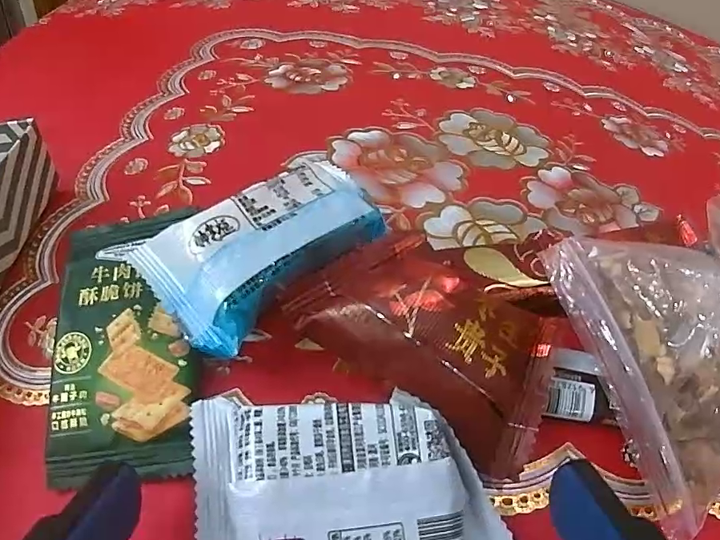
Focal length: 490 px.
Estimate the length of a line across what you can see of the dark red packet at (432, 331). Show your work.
Real size ≈ 7.0 cm
Edge pixels: (338, 260), (540, 414)
Apparent size = √((540 − 338)² + (414 − 260)²) = 254 px
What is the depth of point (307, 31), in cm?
28.8
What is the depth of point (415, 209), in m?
0.189
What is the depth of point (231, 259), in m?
0.133
